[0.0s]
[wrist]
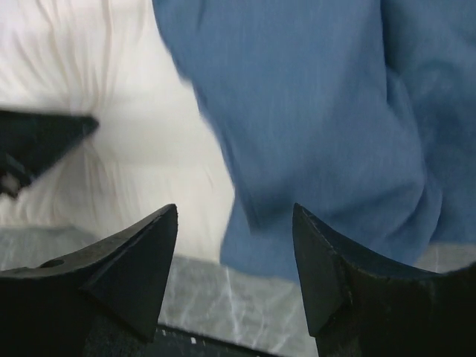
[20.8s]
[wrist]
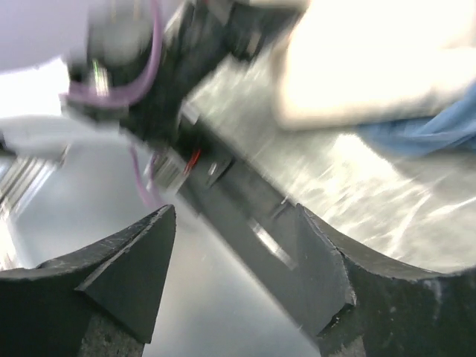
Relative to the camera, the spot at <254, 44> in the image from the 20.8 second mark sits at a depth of 0.323 m.
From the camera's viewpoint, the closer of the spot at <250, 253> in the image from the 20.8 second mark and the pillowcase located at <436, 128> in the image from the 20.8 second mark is the pillowcase located at <436, 128> in the image from the 20.8 second mark.
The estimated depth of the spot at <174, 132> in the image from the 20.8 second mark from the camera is 0.406 m.
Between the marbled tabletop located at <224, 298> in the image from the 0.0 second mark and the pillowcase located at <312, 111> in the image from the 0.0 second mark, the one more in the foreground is the pillowcase.
